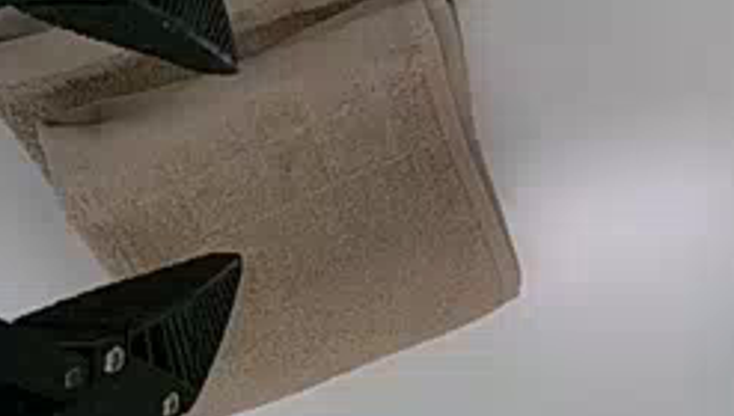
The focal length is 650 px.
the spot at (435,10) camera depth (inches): 11.1
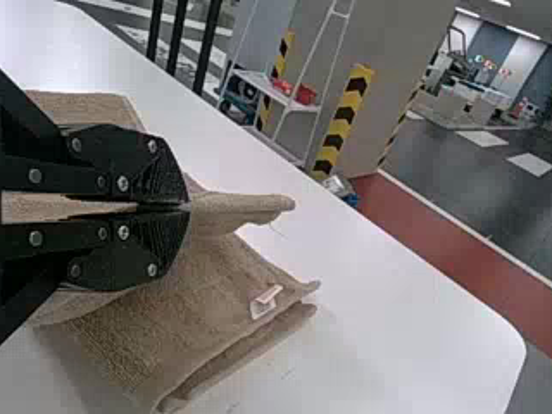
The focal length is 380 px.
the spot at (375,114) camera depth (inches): 99.5
